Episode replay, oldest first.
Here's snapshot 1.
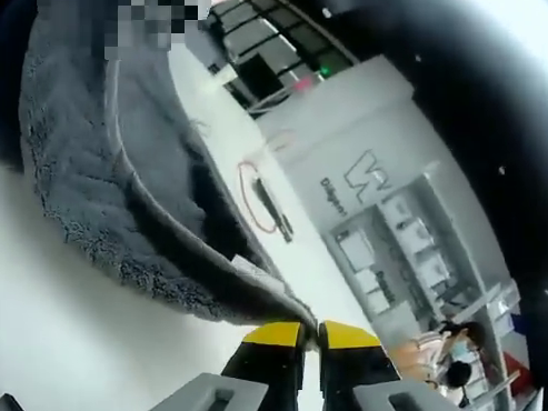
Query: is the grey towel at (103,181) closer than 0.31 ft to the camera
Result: Nope.
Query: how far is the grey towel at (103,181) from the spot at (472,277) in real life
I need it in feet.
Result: 8.8
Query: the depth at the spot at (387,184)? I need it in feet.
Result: 7.5
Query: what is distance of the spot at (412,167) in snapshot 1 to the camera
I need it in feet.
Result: 7.3
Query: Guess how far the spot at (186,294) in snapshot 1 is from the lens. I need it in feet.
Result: 0.5
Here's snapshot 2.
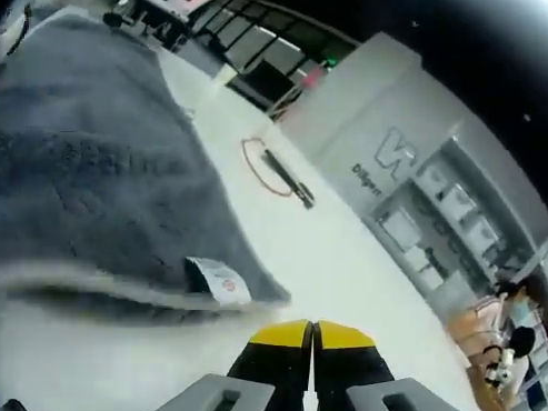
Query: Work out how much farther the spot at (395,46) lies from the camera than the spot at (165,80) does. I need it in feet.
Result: 5.4
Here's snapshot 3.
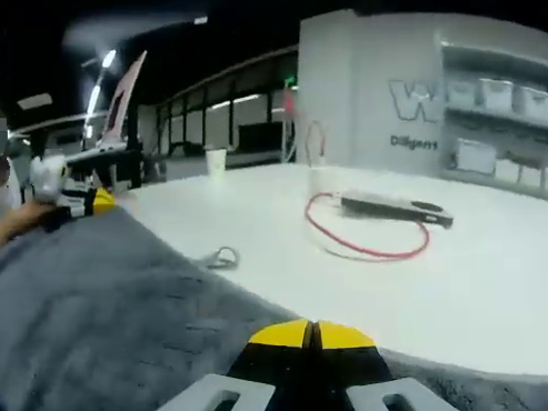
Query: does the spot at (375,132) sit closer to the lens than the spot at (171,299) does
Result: Nope.
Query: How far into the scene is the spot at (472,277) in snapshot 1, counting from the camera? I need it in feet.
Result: 5.4
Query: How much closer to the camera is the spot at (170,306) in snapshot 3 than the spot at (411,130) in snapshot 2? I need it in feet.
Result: 6.4
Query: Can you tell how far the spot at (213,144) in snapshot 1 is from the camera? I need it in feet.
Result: 1.6
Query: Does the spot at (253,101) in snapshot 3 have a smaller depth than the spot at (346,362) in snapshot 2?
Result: Nope.
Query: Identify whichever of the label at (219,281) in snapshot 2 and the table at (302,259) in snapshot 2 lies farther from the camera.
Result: table
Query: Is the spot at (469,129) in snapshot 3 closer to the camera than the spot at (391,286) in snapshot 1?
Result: Yep.
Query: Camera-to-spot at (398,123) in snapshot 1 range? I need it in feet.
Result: 7.5
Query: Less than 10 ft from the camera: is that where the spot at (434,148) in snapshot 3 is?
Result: Yep.
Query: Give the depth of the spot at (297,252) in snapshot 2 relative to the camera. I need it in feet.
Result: 1.0
